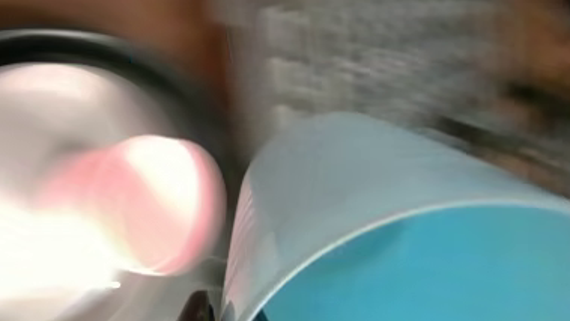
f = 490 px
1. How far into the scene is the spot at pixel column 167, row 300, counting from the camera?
407 millimetres
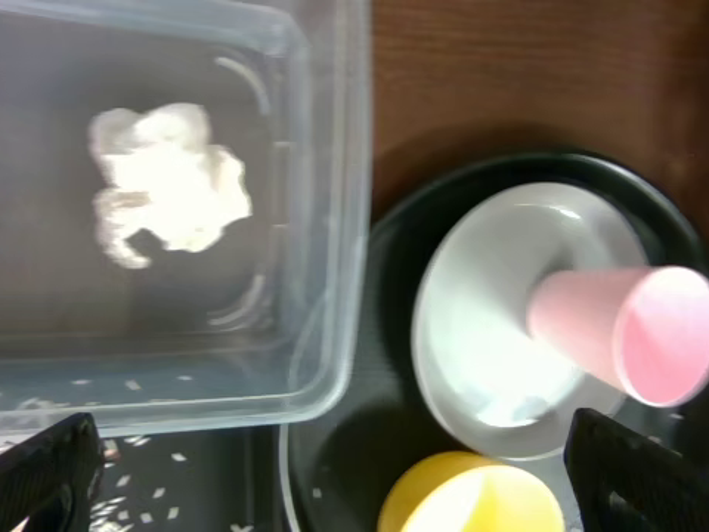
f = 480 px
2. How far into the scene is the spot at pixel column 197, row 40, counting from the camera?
254 millimetres
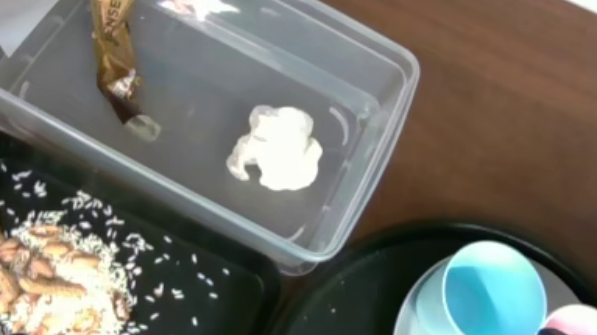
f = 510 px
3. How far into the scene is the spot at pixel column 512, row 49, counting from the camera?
557 millimetres
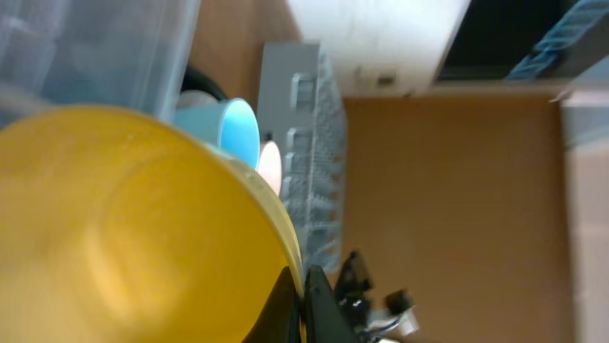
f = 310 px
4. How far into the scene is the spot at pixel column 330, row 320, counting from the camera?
62 millimetres
